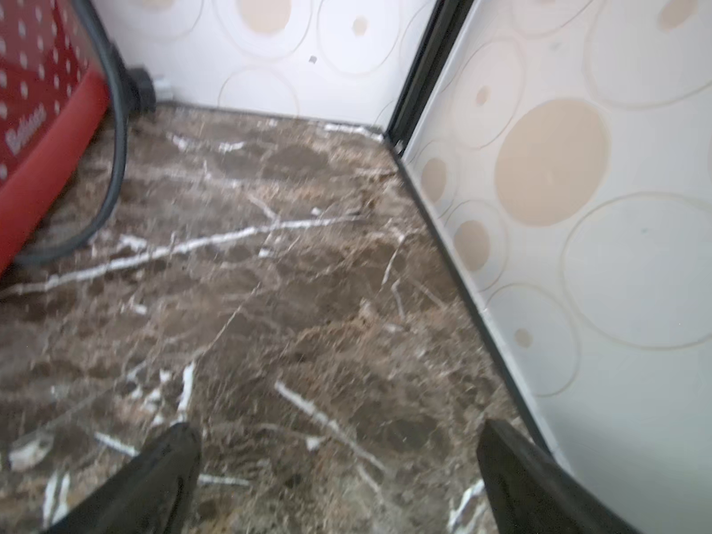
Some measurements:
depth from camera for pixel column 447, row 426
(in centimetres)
21.9 cm
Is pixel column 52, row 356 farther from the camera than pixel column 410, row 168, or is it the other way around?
pixel column 410, row 168
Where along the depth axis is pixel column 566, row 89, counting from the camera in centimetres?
26.7 cm
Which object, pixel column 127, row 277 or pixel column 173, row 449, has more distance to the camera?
pixel column 127, row 277
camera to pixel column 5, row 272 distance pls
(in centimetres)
18.1 cm
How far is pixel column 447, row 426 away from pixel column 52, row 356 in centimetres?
25.6 cm
